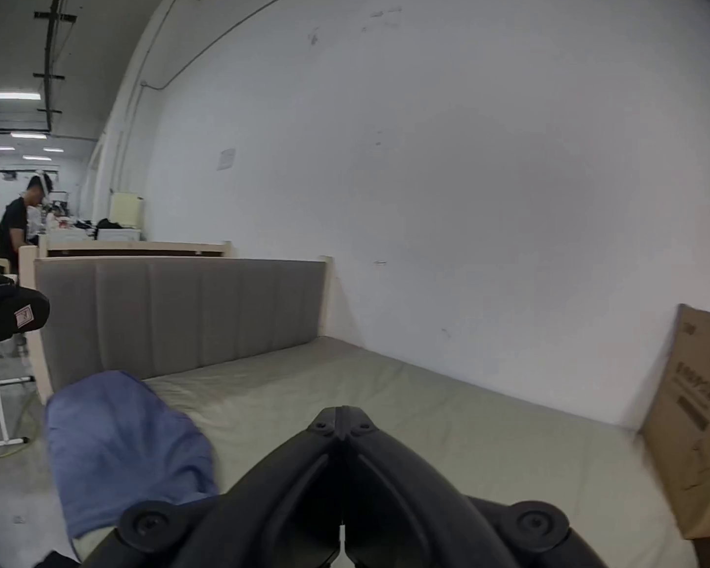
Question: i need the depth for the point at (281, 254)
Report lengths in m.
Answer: 1.509m

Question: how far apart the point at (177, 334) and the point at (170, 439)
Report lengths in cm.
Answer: 37.8cm

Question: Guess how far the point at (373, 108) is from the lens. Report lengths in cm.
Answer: 117.0cm

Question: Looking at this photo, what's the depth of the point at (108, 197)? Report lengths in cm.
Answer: 279.8cm

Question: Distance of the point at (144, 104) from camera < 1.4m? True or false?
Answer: False

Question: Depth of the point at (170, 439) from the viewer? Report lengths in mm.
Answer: 413mm

